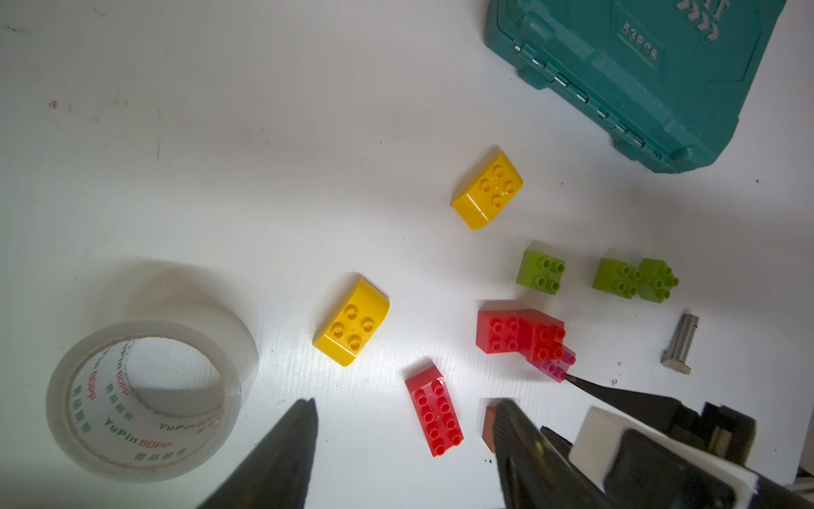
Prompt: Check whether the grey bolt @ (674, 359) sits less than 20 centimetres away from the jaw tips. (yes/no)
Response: no

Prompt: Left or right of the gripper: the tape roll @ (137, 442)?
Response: left

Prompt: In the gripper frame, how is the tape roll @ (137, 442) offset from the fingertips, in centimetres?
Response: 17 centimetres to the left, then 9 centimetres down, then 5 centimetres forward

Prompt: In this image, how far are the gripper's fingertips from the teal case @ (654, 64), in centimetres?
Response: 30 centimetres

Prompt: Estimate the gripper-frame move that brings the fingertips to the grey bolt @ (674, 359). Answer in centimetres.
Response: 31 centimetres to the right, then 16 centimetres down, then 18 centimetres forward

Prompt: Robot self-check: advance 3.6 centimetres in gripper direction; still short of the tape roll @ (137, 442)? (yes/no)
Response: yes

